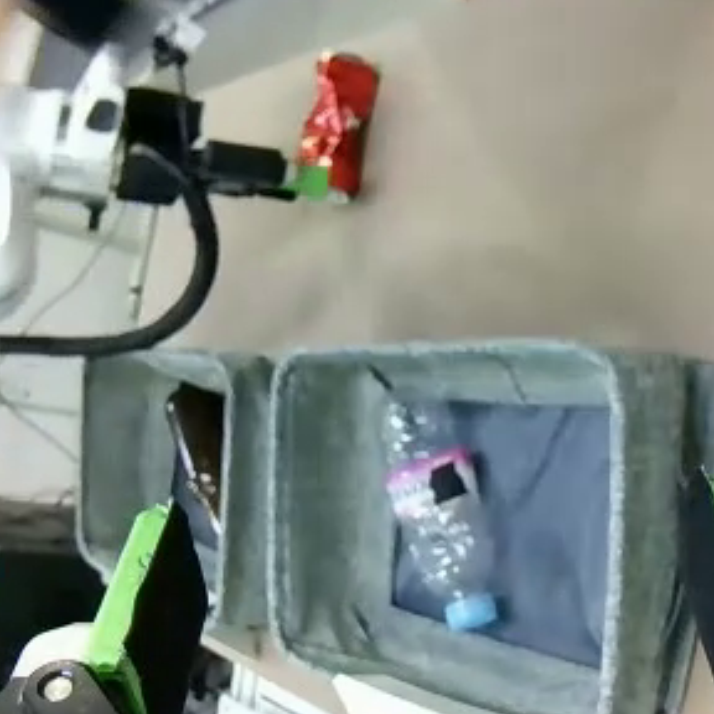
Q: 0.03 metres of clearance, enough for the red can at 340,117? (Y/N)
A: N
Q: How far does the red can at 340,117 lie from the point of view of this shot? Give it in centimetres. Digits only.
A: 77
